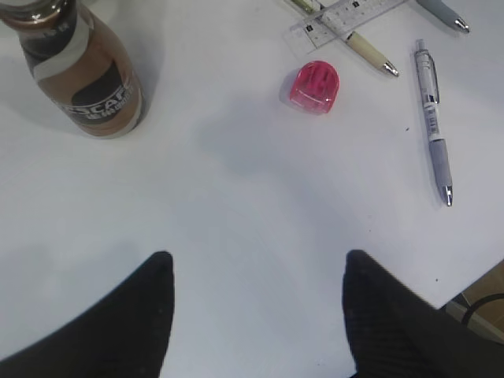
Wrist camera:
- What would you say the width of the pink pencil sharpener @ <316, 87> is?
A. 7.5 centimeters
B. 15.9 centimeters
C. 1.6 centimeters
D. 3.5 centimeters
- D
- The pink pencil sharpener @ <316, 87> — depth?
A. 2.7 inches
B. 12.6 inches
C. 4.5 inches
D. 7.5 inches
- B
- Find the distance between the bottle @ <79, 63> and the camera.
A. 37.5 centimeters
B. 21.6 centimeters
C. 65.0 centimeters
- B
